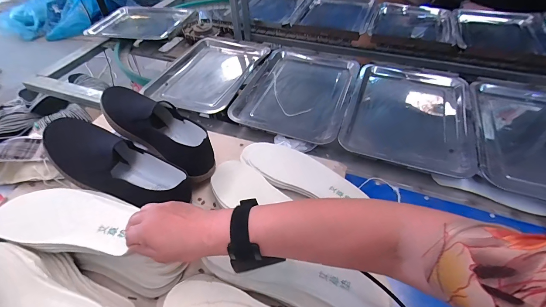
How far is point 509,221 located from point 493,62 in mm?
559

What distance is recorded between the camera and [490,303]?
0.588ft

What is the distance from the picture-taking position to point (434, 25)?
1.06 m

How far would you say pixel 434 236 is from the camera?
225 millimetres

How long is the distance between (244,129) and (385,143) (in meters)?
0.35

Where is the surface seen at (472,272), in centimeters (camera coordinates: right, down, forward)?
(13.8, 8.2, 19.0)

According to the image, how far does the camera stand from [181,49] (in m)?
1.02

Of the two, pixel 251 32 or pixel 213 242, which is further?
pixel 251 32

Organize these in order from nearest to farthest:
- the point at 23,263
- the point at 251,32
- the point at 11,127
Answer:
the point at 23,263, the point at 251,32, the point at 11,127

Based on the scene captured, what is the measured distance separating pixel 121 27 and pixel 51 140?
87.8 centimetres

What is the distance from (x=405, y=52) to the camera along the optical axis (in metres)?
0.91

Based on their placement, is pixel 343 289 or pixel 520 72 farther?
pixel 520 72

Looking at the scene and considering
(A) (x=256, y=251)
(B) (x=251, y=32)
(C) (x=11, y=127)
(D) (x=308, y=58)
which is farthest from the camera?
(C) (x=11, y=127)

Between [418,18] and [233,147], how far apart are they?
1.04 metres

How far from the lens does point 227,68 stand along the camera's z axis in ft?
2.75

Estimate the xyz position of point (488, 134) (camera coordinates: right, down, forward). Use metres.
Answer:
(0.480, -0.041, 0.614)

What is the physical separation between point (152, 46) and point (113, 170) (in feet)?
2.38

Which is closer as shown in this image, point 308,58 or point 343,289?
point 343,289

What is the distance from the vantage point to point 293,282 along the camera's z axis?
1.180ft

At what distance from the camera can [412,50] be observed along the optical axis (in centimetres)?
89.4

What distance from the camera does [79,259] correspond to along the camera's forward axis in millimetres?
413

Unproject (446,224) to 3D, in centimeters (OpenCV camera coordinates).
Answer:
(14.4, 5.9, 22.8)

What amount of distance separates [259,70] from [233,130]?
0.23 metres
